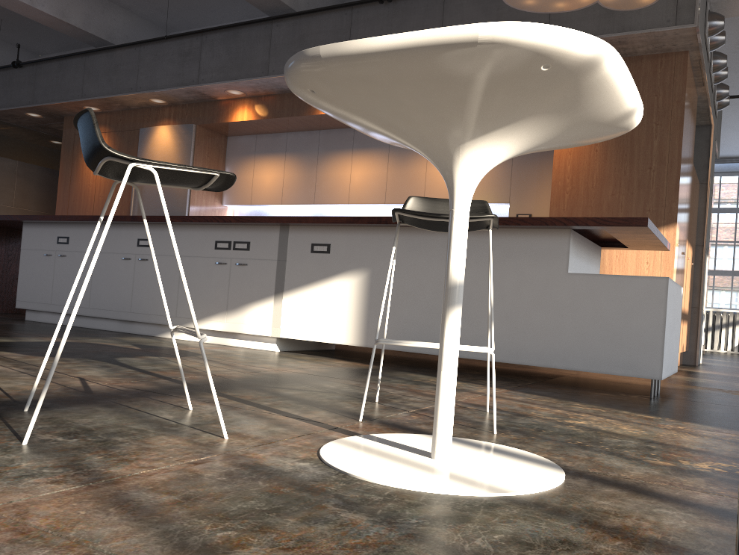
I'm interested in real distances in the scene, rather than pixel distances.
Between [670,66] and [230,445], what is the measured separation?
208 inches

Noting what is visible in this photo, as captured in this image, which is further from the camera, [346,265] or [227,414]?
[346,265]

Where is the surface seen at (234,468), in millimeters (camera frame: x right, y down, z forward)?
(-300, 424, 1470)

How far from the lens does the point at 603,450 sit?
1.97 m

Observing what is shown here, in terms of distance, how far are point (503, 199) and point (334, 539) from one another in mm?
5996

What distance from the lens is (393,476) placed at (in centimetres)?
147

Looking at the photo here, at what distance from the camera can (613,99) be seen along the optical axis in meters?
1.51

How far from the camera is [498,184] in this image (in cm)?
680

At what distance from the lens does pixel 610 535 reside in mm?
1181

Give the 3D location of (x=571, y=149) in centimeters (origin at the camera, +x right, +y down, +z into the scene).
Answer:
(181, -115, 589)

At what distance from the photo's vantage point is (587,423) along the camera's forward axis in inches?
97.2

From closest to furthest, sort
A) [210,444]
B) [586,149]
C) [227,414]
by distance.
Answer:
[210,444] < [227,414] < [586,149]

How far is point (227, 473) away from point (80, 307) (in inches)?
194

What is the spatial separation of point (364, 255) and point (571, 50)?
3193 millimetres

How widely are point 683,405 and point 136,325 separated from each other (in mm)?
4197

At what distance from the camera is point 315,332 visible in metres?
4.59

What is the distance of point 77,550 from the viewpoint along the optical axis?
0.96m

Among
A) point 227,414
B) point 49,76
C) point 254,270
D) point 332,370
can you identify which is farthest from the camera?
point 49,76

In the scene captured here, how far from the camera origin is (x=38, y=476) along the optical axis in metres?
1.32

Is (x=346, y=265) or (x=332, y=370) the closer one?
(x=332, y=370)

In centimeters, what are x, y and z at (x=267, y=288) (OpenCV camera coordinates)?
(-74, 8, 483)

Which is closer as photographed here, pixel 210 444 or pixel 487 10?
pixel 210 444

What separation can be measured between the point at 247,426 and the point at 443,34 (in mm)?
1236
